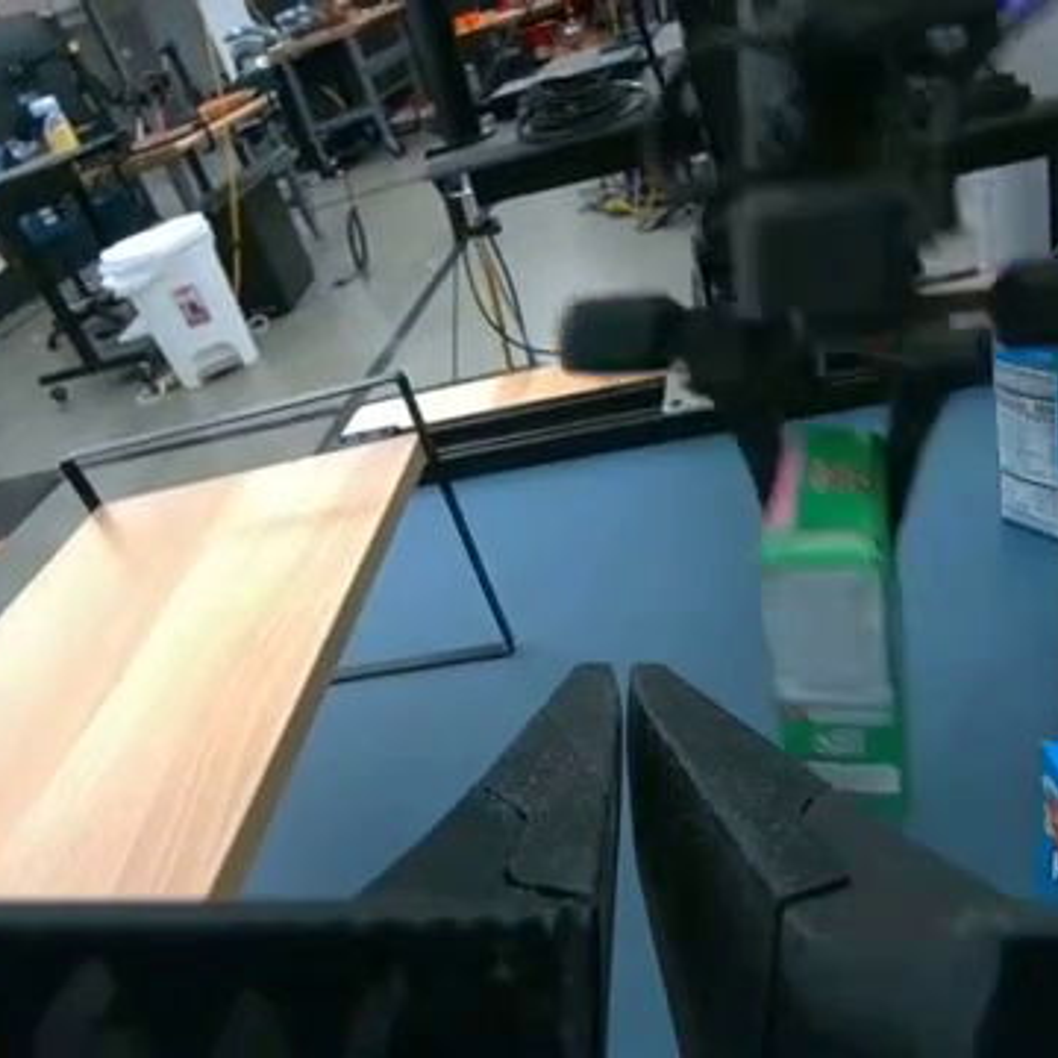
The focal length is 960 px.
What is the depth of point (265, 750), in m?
0.306
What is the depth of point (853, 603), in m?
0.297
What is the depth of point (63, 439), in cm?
374.5
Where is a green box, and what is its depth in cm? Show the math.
Position in the image: (830, 571)
Edge pixels: (766, 624), (898, 618)
Size in the image = √((898 − 766)² + (624 − 618)²) = 132 px
True size ≈ 4.1 cm
Depth = focal length × true size ÷ size in the image = 960 × 4.1 ÷ 132 = 29.8 cm
